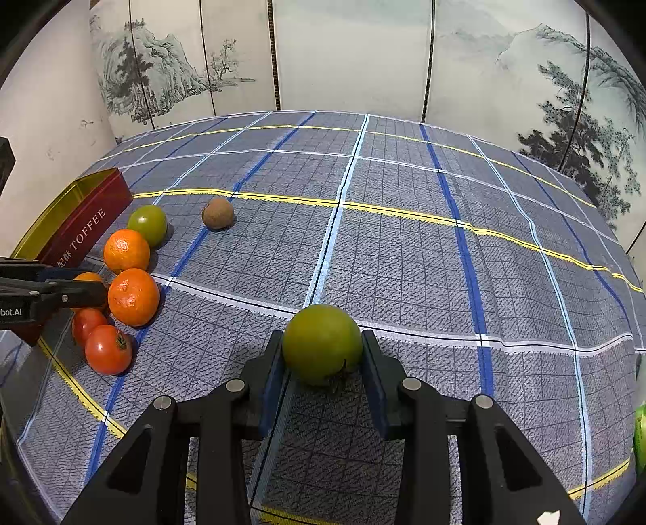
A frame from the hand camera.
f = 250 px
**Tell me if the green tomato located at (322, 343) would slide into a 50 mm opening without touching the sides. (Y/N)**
Y

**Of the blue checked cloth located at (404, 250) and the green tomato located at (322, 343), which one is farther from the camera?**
The blue checked cloth

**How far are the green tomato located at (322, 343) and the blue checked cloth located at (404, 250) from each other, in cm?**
Approx. 10.7 cm

